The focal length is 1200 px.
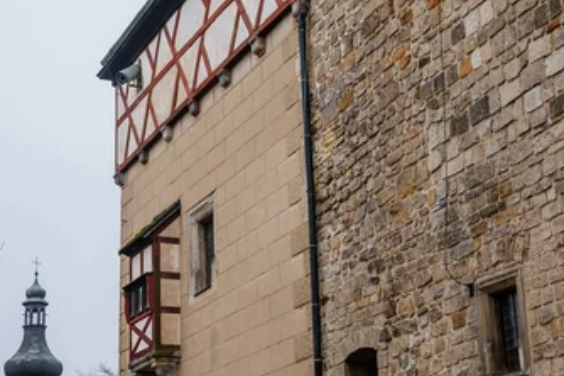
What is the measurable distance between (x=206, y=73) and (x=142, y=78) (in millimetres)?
2303

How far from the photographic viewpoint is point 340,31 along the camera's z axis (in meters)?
10.7

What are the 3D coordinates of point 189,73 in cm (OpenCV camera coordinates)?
(-105, -131, 1375)

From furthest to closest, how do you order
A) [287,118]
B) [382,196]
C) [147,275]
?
[147,275]
[287,118]
[382,196]

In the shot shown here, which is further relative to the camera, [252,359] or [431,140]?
[252,359]

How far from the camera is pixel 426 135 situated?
9.21m

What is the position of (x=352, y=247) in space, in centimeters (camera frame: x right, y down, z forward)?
(58, 49, 1009)

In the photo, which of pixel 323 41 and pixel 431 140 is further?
pixel 323 41

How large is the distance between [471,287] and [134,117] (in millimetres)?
7935

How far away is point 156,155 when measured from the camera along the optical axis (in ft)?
48.2

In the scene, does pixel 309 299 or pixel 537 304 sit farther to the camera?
pixel 309 299

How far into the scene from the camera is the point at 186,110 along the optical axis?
13804 mm

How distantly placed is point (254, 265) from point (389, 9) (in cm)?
304

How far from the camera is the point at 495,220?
27.3 ft

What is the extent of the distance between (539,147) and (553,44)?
0.68 meters

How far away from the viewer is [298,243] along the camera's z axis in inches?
430

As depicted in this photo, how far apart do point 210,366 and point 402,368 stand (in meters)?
3.61

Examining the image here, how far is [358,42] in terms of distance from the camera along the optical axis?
34.0 feet

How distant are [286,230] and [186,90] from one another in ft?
10.6

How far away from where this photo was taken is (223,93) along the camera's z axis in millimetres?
12853

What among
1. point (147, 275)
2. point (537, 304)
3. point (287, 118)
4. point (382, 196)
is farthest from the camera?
point (147, 275)

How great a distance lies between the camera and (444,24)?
9171 mm

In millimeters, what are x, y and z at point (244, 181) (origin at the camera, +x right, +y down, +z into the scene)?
(-384, -68, 12163)
